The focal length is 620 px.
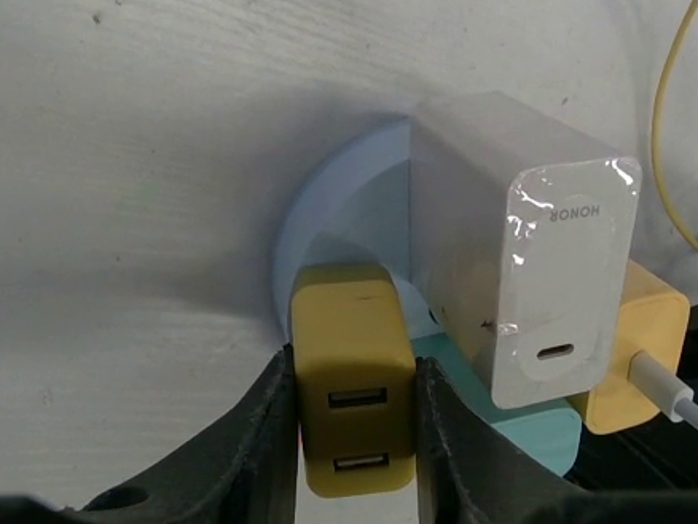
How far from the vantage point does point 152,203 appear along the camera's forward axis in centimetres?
17.7

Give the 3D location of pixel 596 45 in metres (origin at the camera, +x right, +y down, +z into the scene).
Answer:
(0.095, -0.083, 0.230)

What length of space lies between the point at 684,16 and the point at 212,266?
0.703 ft

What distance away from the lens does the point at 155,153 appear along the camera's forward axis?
0.173 meters

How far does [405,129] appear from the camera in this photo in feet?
0.605

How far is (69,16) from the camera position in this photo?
15.5 cm

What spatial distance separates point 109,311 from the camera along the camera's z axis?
18.1cm

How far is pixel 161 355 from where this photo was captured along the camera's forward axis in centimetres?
19.2

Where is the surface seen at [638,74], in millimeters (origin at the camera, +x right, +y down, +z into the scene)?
(118, -77, 243)

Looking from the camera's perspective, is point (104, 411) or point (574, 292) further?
point (104, 411)

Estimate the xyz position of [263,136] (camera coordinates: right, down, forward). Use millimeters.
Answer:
(-25, -37, 185)

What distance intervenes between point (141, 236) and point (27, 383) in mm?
51

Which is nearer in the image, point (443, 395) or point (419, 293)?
point (443, 395)

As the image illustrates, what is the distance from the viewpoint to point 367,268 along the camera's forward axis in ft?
0.553

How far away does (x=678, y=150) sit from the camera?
269mm

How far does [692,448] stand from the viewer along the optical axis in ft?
0.656

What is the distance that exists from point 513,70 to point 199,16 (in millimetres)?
110

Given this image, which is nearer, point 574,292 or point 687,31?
point 574,292

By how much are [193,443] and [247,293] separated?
0.343ft

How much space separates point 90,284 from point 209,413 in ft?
0.190

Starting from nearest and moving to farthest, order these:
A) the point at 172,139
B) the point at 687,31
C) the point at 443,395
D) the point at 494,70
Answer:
the point at 443,395, the point at 172,139, the point at 494,70, the point at 687,31

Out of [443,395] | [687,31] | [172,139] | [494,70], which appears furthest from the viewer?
[687,31]

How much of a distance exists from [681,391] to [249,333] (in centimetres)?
12.7
